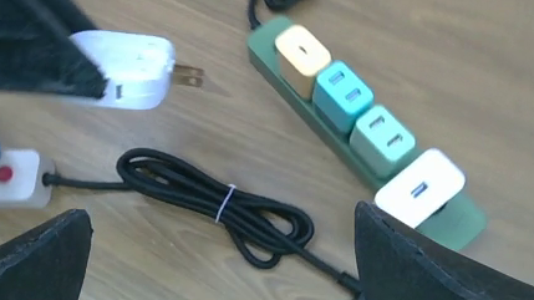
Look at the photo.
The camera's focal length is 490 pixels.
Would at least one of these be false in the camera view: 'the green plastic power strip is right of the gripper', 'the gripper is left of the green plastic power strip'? no
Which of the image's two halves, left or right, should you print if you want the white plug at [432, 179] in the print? right
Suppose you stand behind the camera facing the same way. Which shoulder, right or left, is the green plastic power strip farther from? left
